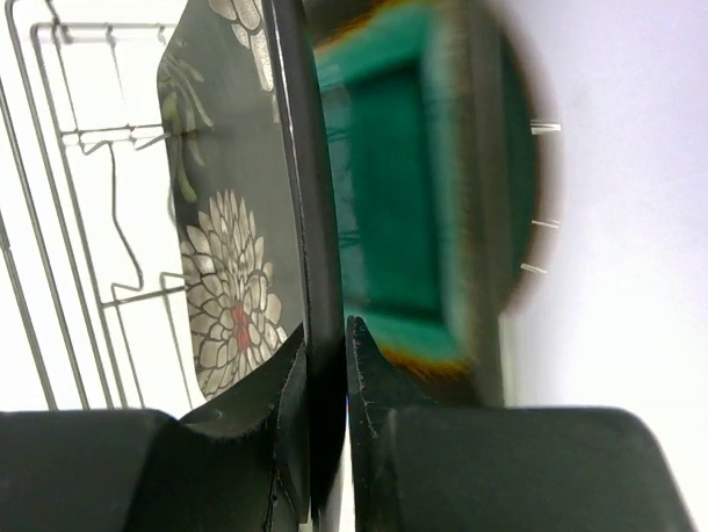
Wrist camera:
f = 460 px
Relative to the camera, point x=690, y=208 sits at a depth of 12.5 inches.
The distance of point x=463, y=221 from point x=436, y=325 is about 2.1 inches.
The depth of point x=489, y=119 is 6.9 inches.
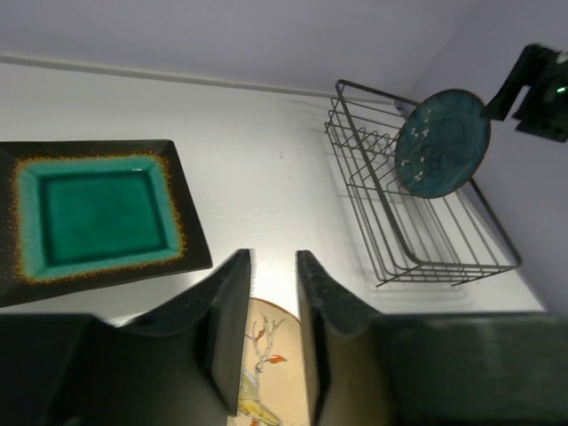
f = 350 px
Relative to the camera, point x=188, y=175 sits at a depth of 20.2 inches.
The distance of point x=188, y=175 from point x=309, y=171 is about 8.8 inches.
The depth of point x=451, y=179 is 23.9 inches.
